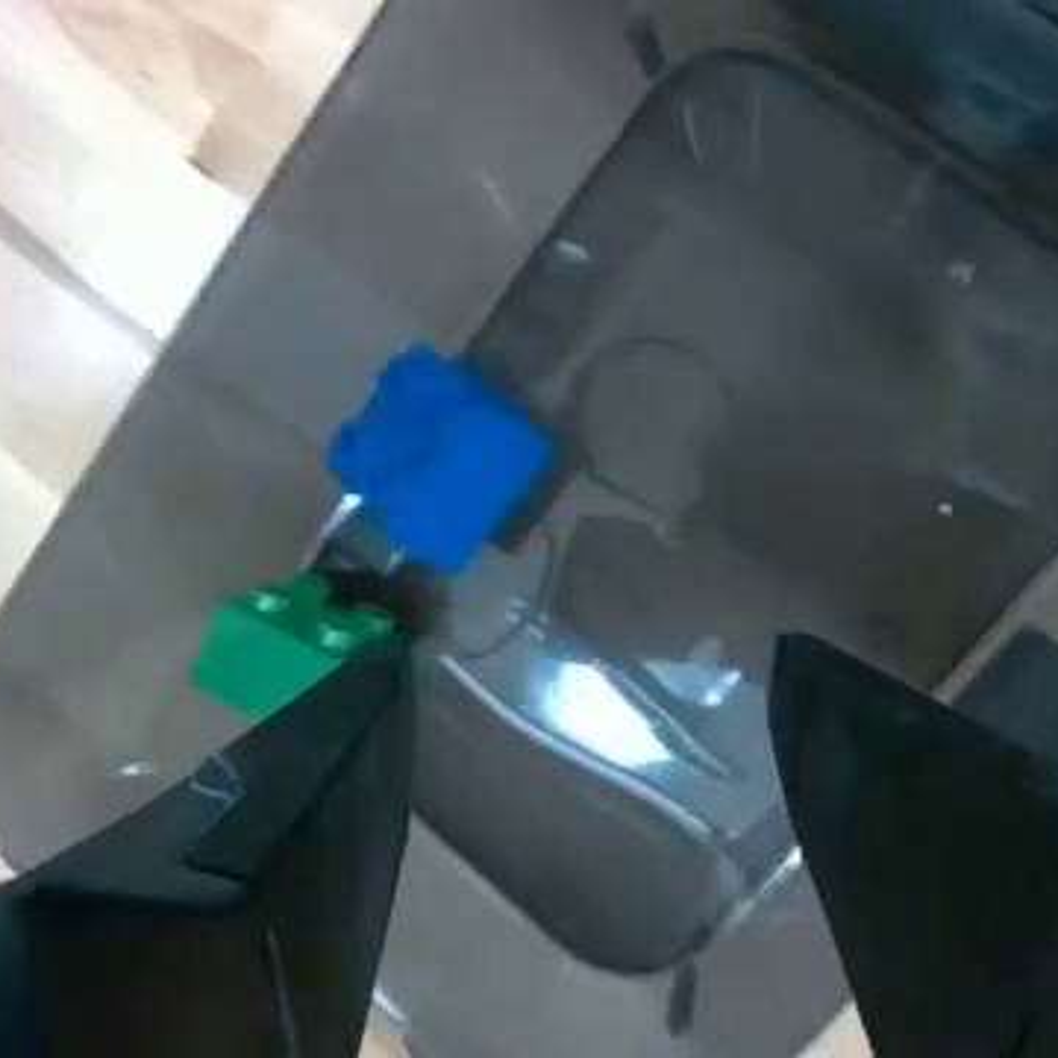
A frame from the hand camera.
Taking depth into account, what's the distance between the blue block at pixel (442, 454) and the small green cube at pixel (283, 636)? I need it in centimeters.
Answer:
4.7
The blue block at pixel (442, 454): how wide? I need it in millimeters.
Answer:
36
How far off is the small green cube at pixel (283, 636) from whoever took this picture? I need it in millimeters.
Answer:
186
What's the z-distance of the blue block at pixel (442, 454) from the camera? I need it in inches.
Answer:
7.4
